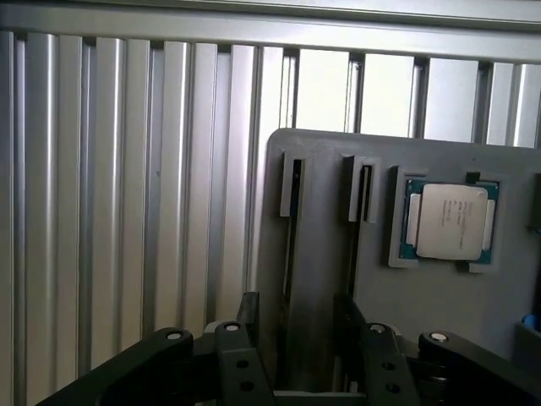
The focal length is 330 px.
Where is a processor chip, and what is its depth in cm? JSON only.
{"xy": [453, 209], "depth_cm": 18.4}
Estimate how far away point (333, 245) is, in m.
0.198
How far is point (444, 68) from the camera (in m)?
0.201
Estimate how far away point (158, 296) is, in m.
0.207
